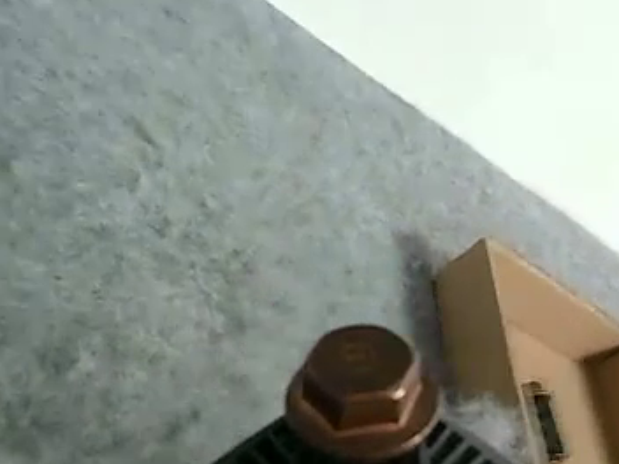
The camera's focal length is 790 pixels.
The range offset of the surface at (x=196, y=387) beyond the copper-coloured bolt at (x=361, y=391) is 0.16 meters.
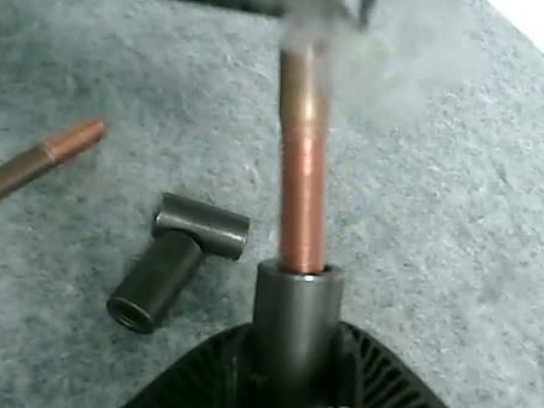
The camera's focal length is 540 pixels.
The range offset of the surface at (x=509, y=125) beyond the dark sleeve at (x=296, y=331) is 0.23 meters.
